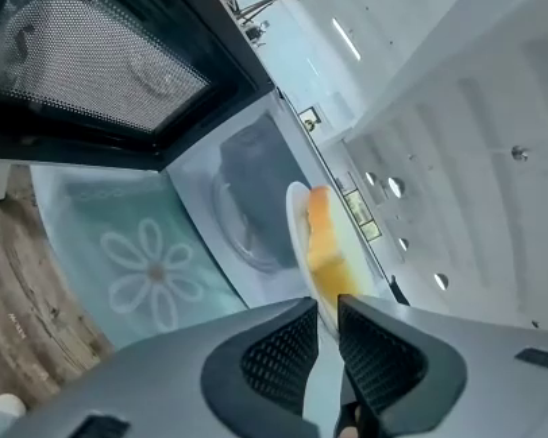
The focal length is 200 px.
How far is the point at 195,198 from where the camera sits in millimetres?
367

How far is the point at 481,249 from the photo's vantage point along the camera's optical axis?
9.964ft

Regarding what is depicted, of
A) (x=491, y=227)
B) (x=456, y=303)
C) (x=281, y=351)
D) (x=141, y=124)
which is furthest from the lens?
(x=456, y=303)

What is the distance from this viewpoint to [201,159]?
35.9cm

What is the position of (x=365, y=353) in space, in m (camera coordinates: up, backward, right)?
(-0.065, -0.082, 0.040)

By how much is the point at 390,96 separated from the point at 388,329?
2.923m

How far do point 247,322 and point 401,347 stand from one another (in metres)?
0.061

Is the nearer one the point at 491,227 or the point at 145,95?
the point at 145,95

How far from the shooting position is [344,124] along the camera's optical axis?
4671mm

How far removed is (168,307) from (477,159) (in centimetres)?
412.5

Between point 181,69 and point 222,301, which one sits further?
point 222,301

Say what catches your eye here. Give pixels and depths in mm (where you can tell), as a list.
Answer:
- teal flowered cloth [145, 264]: 273 mm
- glass turntable [240, 202]
- plate [296, 228]

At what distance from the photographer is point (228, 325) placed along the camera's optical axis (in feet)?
0.268

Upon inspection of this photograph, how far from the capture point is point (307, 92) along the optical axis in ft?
14.390

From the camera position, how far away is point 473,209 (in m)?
2.842

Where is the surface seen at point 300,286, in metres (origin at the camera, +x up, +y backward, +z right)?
(-0.123, -0.364, 0.045)

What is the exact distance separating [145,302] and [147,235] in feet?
0.324

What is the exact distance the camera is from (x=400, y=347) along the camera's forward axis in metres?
0.060
